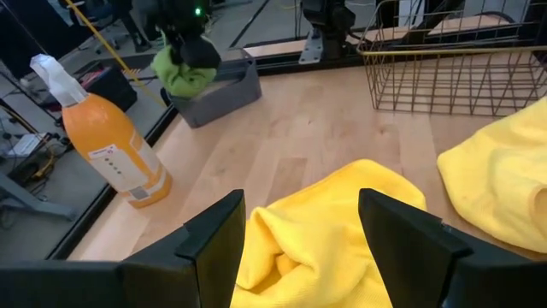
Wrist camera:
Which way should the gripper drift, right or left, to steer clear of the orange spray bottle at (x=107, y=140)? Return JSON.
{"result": "right"}
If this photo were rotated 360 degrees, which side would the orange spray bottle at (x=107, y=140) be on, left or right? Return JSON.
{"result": "left"}
